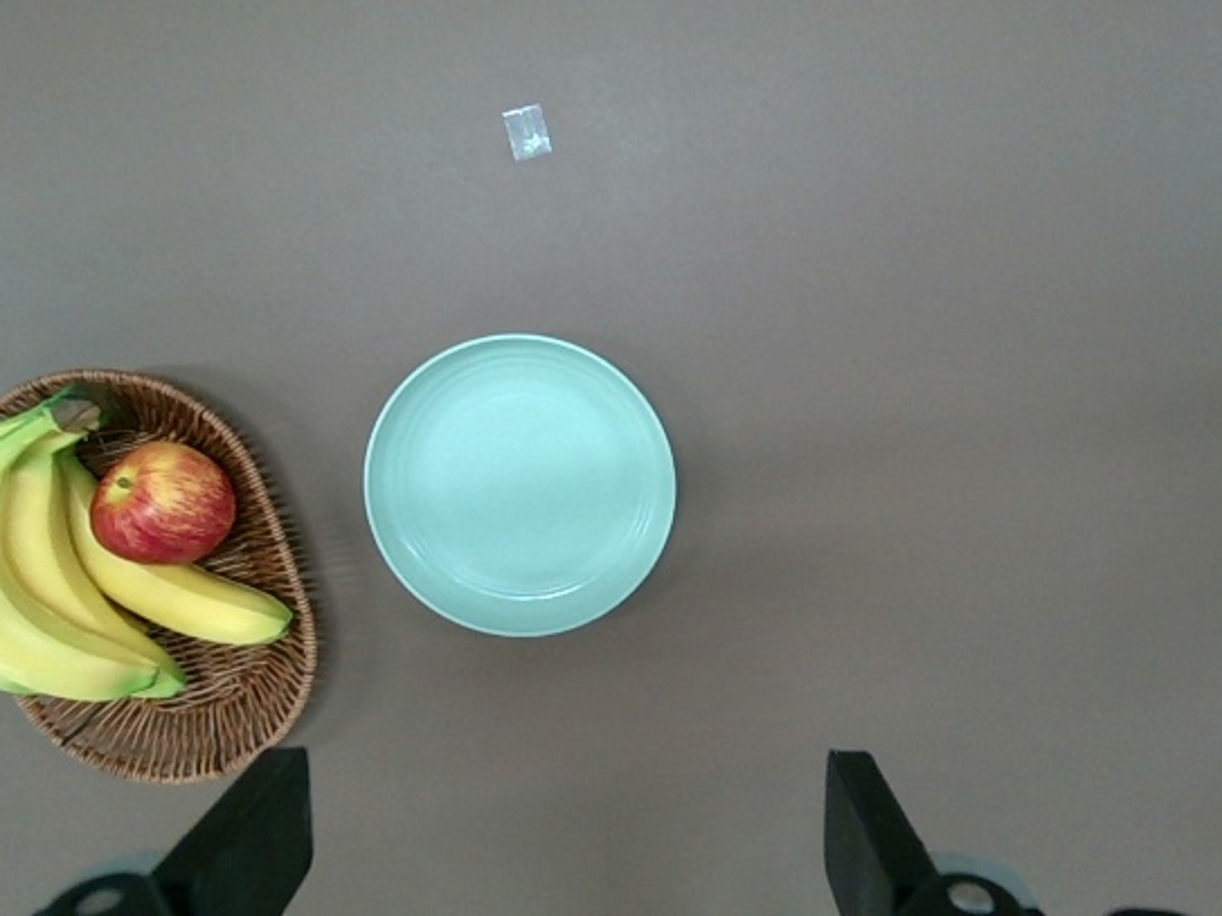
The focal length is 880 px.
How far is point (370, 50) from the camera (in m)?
0.530
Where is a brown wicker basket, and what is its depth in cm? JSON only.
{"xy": [273, 667], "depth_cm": 58.3}
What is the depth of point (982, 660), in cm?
60.9
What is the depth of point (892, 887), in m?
0.113
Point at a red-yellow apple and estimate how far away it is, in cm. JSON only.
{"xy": [163, 500], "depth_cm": 50.4}
